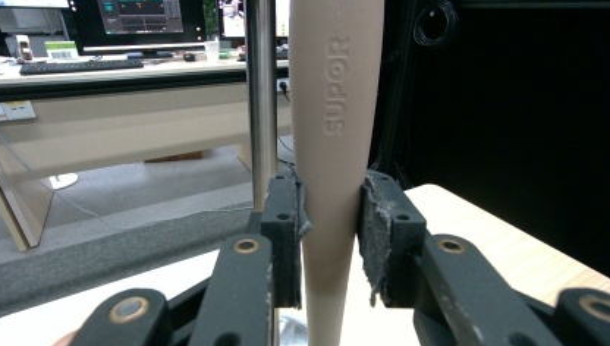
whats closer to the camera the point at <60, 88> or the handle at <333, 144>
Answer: Going with the handle at <333, 144>.
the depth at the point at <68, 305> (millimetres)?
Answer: I'd estimate 401 mm.
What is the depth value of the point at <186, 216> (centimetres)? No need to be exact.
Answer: Approximately 147 cm.
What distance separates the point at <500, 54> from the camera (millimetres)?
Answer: Maybe 1091 mm.
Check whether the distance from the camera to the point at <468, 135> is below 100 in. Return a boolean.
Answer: true
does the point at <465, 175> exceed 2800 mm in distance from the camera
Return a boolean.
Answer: false
